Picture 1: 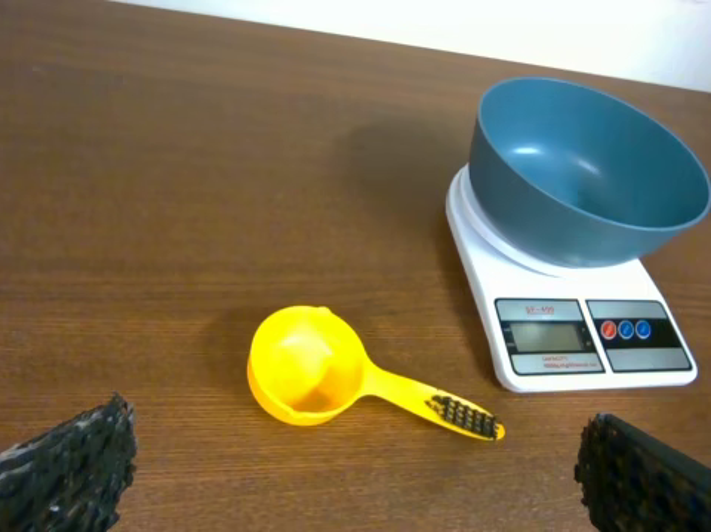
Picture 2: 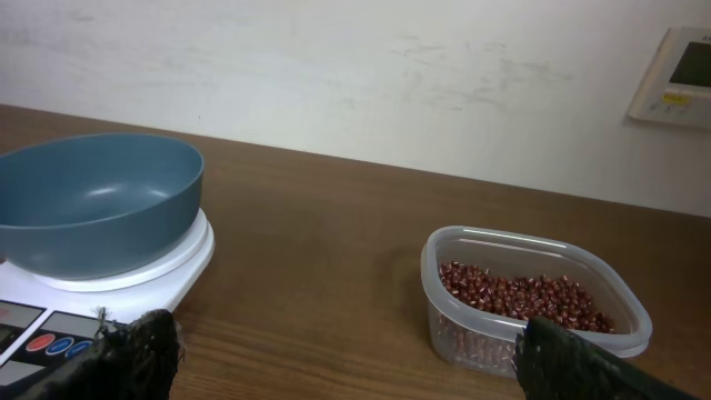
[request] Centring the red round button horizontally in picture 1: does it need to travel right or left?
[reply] left
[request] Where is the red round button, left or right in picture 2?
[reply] left
